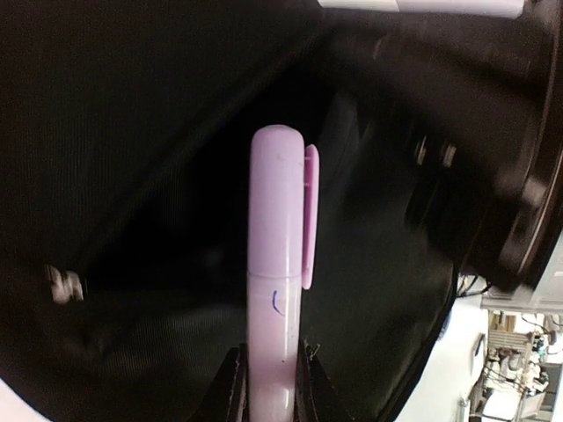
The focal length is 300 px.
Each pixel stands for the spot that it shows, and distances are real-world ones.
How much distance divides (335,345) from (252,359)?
0.119 metres

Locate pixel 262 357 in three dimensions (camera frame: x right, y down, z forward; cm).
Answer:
(-0.8, 4.1, 8.1)

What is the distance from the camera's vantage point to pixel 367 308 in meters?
0.205

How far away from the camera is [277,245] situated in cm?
8.0

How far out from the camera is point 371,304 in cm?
20.8

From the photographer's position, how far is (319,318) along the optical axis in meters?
0.179

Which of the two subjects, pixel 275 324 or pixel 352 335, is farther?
pixel 352 335

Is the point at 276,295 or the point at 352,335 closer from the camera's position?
the point at 276,295

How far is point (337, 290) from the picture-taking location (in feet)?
0.616

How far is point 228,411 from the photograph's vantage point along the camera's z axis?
0.064 meters

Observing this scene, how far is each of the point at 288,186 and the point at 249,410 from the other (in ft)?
0.237

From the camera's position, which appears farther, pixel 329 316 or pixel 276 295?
pixel 329 316

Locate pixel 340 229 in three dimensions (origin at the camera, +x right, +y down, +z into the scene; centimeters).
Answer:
(3.4, 0.7, 18.9)

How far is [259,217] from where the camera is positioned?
0.079 m

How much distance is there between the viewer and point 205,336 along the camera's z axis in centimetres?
15.0

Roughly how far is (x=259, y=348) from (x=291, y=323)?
0.012m

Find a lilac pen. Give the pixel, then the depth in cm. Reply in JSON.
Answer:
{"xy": [277, 265], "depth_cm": 8.0}

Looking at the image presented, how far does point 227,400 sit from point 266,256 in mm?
41
